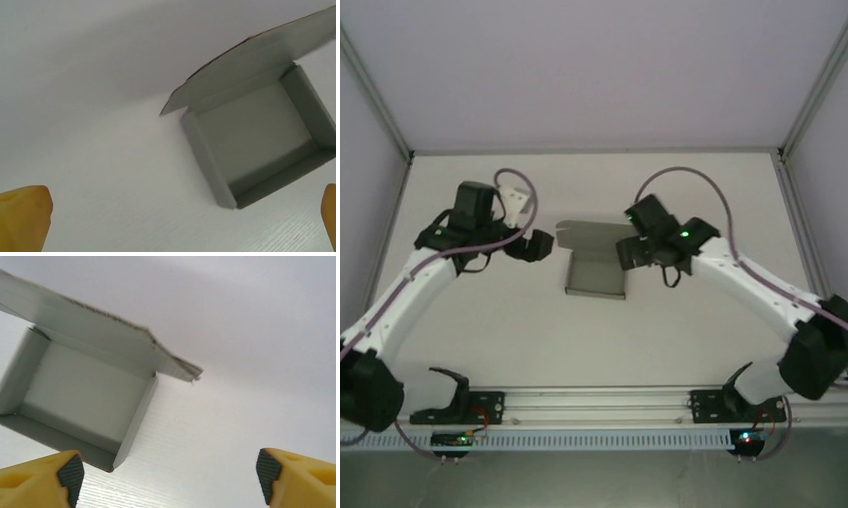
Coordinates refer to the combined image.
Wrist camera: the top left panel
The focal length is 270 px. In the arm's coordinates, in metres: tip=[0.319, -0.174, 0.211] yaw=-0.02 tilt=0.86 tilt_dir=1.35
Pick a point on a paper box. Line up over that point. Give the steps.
Paper box: at (260, 140)
Where the gripper would land: (138, 203)
Gap right in the picture ≈ 0.141 m
Gap up in the picture ≈ 0.070 m
Picture right, in the arm's axes = (cos(yaw), sin(yaw)) = (cos(-0.02), sin(-0.02)) = (1.000, -0.020)
Picture up, in the arm's axes = (-sin(yaw), cos(yaw)) = (0.020, 1.000)
Move = gap right × picture right + gap up × picture up = 0.141 × (1.000, -0.020) + 0.070 × (0.020, 1.000) = (0.142, 0.067) m
Goal = tip + move = (0.319, -0.174) + (0.142, 0.067) = (0.461, -0.107) m
Length of the move = √(0.142² + 0.067²) = 0.157 m
Lined up already (within 0.02 m)? 0.157 ≥ 0.02, so no
